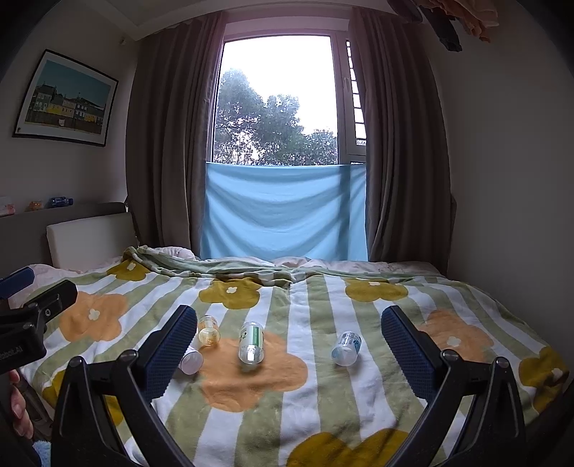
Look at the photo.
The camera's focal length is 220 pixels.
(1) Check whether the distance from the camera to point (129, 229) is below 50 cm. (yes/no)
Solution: no
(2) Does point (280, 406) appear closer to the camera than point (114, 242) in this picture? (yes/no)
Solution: yes
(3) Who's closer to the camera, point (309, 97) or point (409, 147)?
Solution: point (409, 147)
